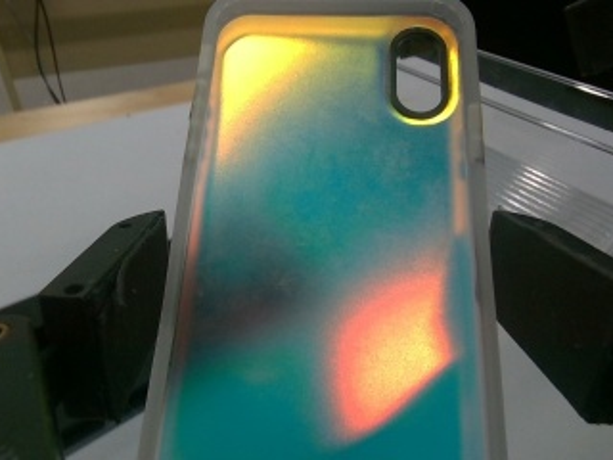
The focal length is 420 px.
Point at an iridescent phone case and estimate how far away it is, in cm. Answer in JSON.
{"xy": [326, 355], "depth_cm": 8.0}
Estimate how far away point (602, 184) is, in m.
0.312
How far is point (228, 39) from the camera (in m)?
0.100
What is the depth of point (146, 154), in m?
0.323
